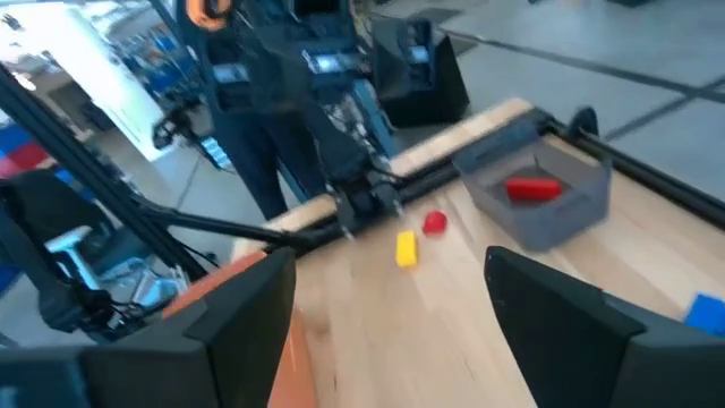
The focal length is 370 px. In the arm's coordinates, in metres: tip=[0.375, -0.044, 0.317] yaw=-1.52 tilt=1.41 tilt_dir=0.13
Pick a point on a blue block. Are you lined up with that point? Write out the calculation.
Blue block: at (706, 316)
Spot straight below the gripper: below the image
Gap right in the image ≈ 0.182 m
Gap up in the image ≈ 0.132 m
Image right, in the arm's axes = (cos(yaw), sin(yaw)) = (cos(-1.52), sin(-1.52)) = (0.051, -0.999)
Image up, in the arm's axes = (-sin(yaw), cos(yaw)) = (0.999, 0.051)
Move = gap right · image right + gap up · image up = 0.182 · (0.051, -0.999) + 0.132 · (0.999, 0.051) = (0.141, -0.175) m
Goal = tip + move = (0.375, -0.044) + (0.141, -0.175) = (0.516, -0.219) m
Distance to move = √(0.141² + (-0.175)²) = 0.225 m
Lined up (within 0.02 m)? 0.225 ≥ 0.02, so no
